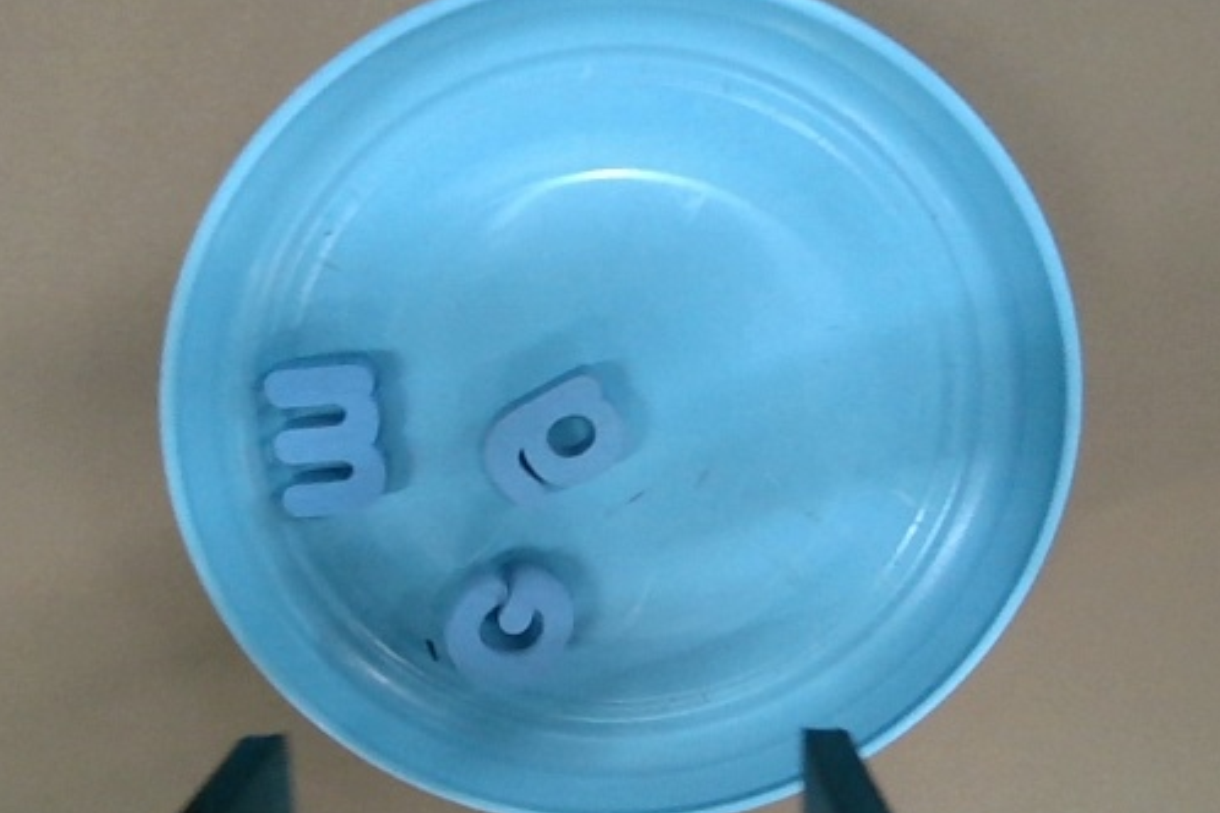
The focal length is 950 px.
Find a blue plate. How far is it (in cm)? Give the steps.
Pixel: (621, 361)
Edge pixels: (162, 393), (1079, 393)
Size in pixels = 1079 − 162 = 917 px
True size ≈ 19.3 cm
Depth = focal length × true size ÷ size in pixels = 950 × 19.3 ÷ 917 = 20.0 cm
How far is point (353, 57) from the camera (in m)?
0.178
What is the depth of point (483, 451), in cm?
22.3
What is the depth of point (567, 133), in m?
0.202
